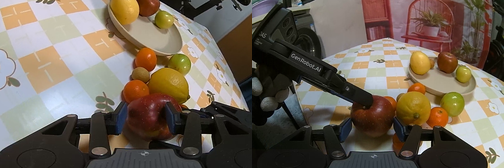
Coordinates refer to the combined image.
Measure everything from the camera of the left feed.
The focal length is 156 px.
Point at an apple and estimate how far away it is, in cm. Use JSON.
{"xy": [148, 118], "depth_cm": 14.5}
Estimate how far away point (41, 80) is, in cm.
15.3
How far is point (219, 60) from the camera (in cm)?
54.3
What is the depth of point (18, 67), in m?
0.140
